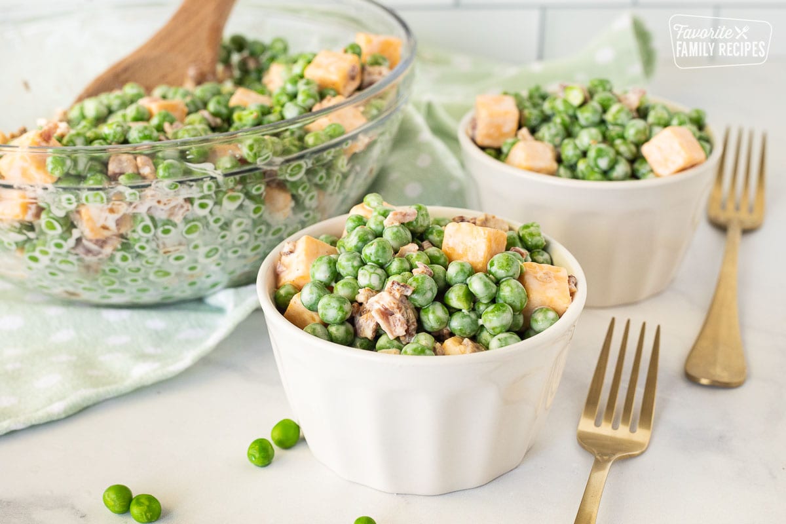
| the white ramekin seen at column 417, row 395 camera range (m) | 0.37 |
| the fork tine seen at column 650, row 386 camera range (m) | 0.43 |
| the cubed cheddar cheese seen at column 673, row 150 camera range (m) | 0.46 |
